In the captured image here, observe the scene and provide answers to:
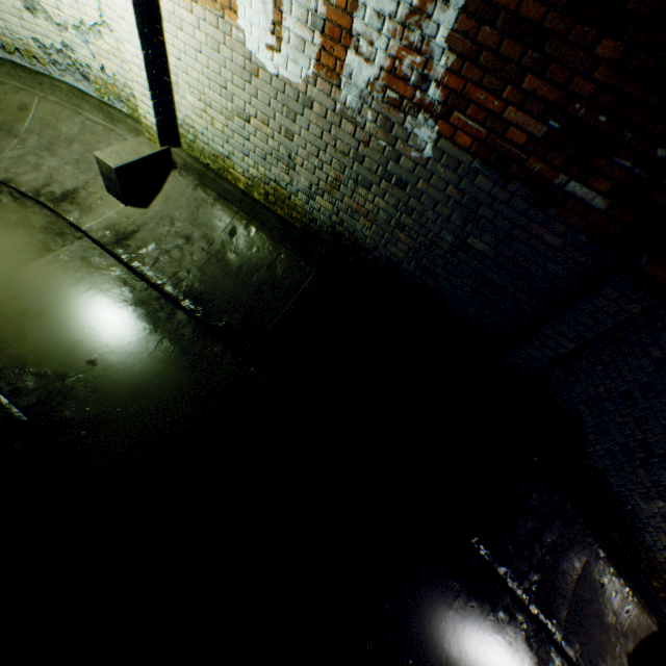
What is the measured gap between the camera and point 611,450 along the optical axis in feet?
11.7

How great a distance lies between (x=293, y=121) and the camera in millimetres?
3178

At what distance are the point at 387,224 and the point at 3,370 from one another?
12.8ft

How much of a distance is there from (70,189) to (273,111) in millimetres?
2960

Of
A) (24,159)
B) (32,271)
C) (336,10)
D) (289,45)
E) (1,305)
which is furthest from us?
(24,159)

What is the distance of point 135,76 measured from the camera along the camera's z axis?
144 inches

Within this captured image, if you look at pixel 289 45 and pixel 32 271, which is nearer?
pixel 289 45

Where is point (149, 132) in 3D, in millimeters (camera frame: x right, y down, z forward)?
(-2286, -2493, 4145)

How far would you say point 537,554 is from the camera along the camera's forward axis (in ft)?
13.3

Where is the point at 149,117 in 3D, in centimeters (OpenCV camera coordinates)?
(-218, -257, 396)

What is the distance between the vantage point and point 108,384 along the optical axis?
3.27 m

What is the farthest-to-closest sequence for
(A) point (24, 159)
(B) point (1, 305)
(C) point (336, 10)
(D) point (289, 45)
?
(A) point (24, 159)
(B) point (1, 305)
(D) point (289, 45)
(C) point (336, 10)

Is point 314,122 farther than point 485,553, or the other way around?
point 485,553

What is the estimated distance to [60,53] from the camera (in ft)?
13.7

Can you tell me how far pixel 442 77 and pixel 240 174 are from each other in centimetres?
256

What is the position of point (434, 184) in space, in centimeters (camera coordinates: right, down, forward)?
(86, -126, 282)

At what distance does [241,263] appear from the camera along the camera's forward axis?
4.13m

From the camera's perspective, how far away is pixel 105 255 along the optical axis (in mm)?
4027

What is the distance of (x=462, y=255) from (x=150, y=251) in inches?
140

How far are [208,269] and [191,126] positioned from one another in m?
1.69

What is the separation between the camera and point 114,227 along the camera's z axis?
4109 millimetres

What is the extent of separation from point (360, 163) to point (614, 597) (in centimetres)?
656

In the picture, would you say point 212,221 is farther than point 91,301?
Yes
